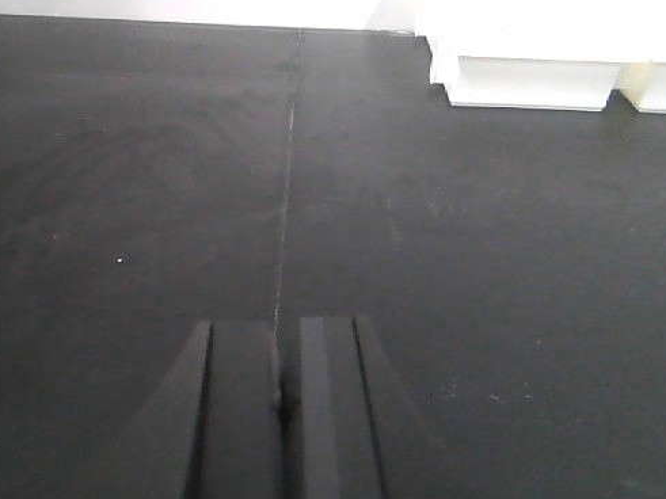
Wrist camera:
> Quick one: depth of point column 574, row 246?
Approximately 43.0cm
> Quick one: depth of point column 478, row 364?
Approximately 34.3cm
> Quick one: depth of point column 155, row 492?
Approximately 7.2cm
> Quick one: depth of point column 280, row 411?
Approximately 9.3cm
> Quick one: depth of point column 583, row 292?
Approximately 39.5cm
